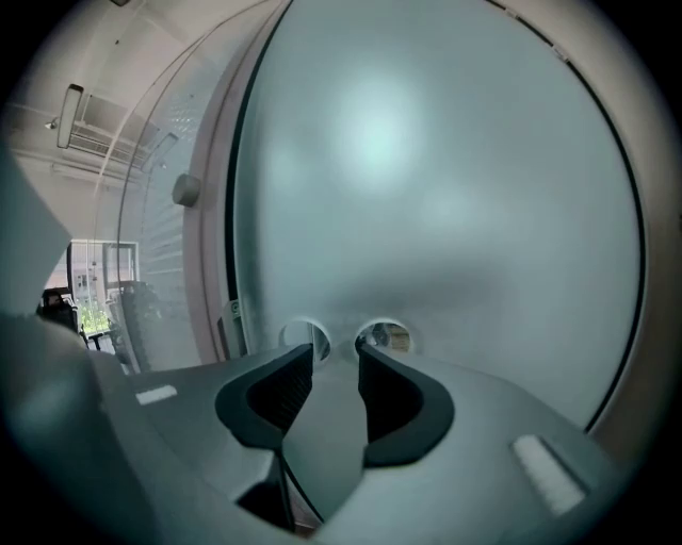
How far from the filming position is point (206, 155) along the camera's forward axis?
0.342 ft

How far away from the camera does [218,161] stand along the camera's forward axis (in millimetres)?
110

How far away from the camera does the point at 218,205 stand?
0.113 m
